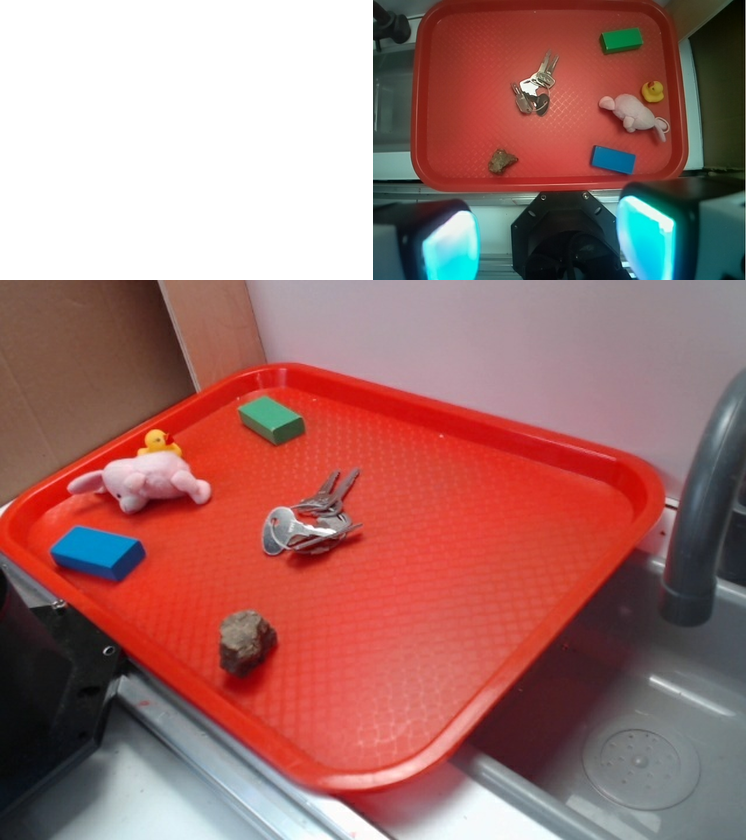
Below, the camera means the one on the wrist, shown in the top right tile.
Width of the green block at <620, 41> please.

Something like 33 mm.

